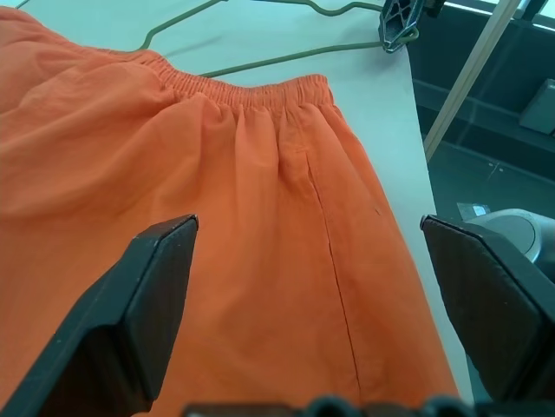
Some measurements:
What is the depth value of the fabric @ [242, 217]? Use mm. Maybe 172 millimeters.
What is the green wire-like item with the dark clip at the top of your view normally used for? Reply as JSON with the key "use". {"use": "hanging up clothes"}
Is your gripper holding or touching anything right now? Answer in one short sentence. No, your gripper's fingers are open and don't appear to be holding anything.
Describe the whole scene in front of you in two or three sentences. An orange garment with a gathered elastic waistband is spread out on a pale table. A green hanger with a dark clip lies beyond the waistband, and your two dark gripper fingers show at the left and right. Past the table's edge on the right, there is a darker floor and some grey equipment.
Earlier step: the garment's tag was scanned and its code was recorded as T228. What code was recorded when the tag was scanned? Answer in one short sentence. The recorded code was T228.
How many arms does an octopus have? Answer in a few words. Eight arms
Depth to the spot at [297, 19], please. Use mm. Somewhere near 359 millimeters.
